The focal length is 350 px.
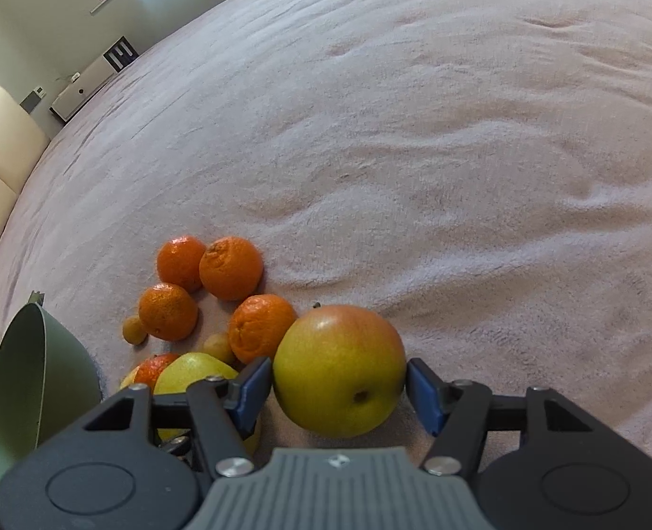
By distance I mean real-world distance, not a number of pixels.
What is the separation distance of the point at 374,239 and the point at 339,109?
0.163m

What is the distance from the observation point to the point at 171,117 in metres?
0.520

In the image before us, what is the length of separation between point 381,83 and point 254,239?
19.8 cm

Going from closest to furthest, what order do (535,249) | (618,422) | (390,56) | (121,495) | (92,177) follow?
1. (121,495)
2. (618,422)
3. (535,249)
4. (390,56)
5. (92,177)

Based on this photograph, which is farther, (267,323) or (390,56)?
(390,56)

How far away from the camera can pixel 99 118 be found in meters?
0.869

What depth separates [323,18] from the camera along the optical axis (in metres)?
0.498

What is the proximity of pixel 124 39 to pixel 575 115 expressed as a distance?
2311mm

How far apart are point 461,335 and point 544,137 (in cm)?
16.3

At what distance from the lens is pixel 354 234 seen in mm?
236

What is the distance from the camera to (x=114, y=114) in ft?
2.545

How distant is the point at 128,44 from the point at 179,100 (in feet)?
5.734

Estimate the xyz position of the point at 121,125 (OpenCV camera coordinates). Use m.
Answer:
(-0.464, -0.321, 0.664)

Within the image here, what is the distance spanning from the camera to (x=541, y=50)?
26.1 centimetres

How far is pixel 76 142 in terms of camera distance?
0.875 m

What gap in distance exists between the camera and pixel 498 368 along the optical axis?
0.519ft

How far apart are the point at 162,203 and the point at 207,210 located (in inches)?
3.65

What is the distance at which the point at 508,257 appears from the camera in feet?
0.602

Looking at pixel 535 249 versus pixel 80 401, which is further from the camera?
pixel 80 401

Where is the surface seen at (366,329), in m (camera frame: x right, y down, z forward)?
(0.015, 0.024, 0.128)

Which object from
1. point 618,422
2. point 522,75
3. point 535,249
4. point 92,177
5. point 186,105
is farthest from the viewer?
point 92,177

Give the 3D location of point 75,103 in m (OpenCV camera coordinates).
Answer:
(-1.399, -0.911, 1.456)

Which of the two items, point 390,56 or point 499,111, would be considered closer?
point 499,111
